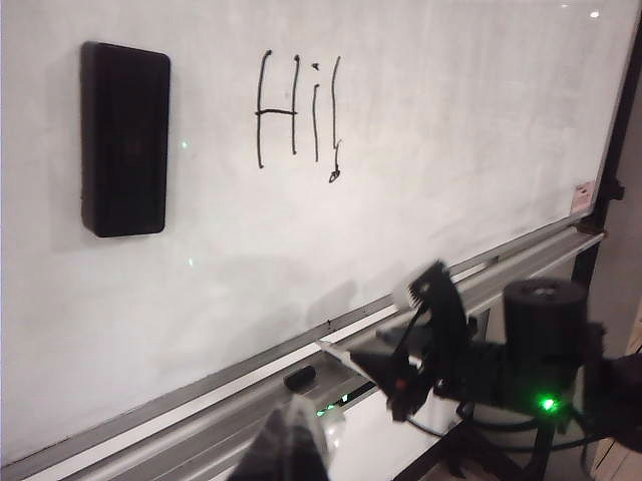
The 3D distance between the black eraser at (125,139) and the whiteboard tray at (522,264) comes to 70.6 centimetres.
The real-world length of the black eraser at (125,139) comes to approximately 12.5 centimetres.
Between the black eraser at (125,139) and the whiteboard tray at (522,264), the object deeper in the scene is the whiteboard tray.
